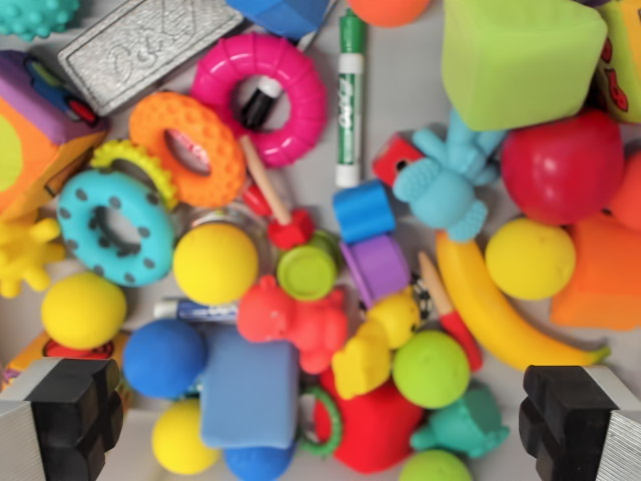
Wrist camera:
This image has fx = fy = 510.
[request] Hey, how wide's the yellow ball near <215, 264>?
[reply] 2.4 inches.
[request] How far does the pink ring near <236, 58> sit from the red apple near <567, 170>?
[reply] 8.9 inches.
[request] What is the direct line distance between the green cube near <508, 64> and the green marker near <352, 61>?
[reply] 4.4 inches.
